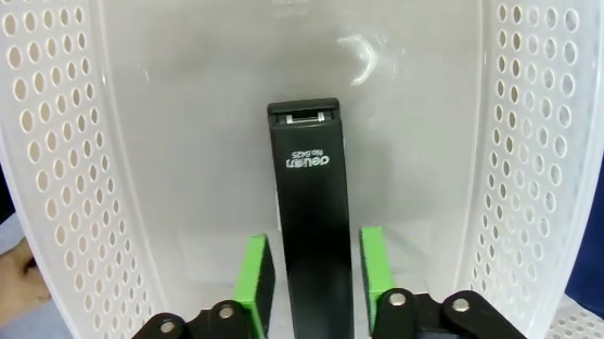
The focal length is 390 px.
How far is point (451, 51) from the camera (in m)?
0.174
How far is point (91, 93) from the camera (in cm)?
16.2
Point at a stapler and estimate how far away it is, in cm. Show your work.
Pixel: (311, 227)
Endpoints: (282, 234), (350, 226)
Size in pixels = sqrt((350 - 282)^2 + (234 - 226)^2) = 68 px
Physical size ≈ 2.8 cm
Distance from the camera = focal length * physical size / size in pixels = 390 * 2.8 / 68 = 16.1 cm
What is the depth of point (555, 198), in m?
0.133
